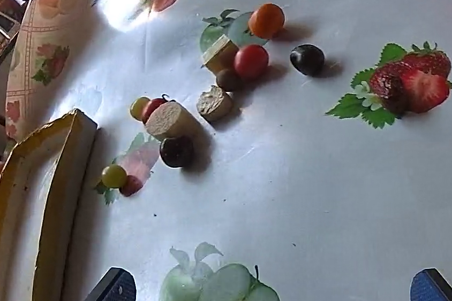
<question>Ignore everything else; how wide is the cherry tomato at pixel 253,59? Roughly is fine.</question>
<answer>roughly 30 mm</answer>
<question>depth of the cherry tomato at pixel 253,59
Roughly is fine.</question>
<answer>roughly 269 mm</answer>
